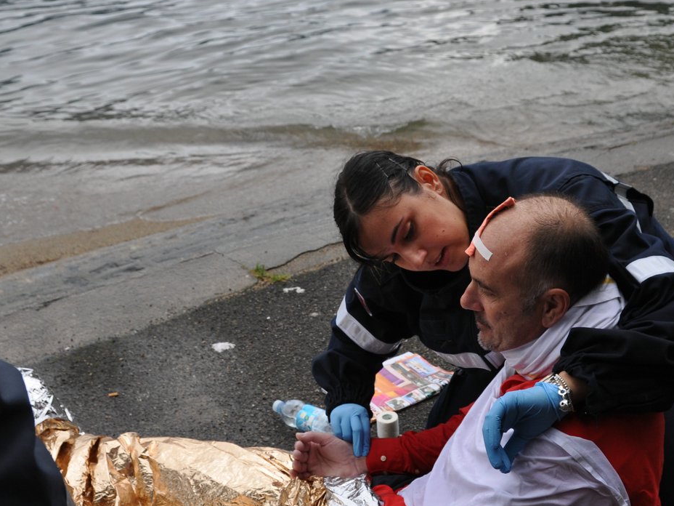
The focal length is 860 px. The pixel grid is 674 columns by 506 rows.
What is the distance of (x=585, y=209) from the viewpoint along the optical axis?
86.9 inches

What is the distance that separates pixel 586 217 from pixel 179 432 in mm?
1676

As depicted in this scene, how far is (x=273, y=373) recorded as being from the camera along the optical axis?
3363 millimetres

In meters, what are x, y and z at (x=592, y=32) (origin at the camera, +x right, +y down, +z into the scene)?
(3.04, -2.63, 10.12)

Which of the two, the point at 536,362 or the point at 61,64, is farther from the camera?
the point at 61,64

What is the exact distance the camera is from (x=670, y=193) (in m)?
4.78

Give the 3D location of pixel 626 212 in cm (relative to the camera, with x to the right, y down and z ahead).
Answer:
(75, -10, 220)

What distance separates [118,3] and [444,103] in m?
6.73

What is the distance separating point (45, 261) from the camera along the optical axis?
554cm

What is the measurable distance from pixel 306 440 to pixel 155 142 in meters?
5.86

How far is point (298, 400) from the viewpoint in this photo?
3.11m

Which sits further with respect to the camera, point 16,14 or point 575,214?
point 16,14

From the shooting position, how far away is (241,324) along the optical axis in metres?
3.71

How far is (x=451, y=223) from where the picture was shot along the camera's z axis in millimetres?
2331

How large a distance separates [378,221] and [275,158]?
5097mm

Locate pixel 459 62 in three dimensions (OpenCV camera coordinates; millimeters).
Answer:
(1351, -2101, 9431)

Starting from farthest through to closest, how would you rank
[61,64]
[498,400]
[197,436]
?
1. [61,64]
2. [197,436]
3. [498,400]

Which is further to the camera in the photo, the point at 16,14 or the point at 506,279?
the point at 16,14

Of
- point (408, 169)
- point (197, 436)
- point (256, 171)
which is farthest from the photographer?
point (256, 171)

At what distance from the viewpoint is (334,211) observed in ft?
7.97

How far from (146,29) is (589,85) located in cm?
601

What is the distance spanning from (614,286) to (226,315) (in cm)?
209

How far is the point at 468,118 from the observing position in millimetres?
7904
